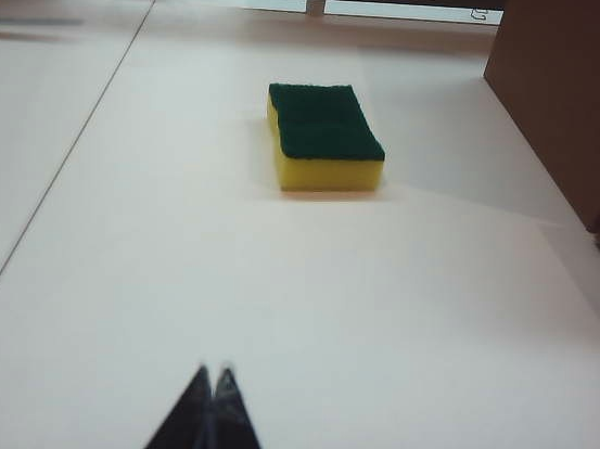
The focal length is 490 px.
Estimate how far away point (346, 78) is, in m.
0.483
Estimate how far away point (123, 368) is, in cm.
22.6
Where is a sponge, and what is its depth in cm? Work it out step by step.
Pixel: (329, 150)
Edges: (275, 137), (373, 137)
Apparent span = 373 - 275 = 98 px
Actual span ≈ 7.0 cm
Depth = focal length * actual span / apparent span = 490 * 7.0 / 98 = 35.0 cm
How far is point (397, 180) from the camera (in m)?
0.356
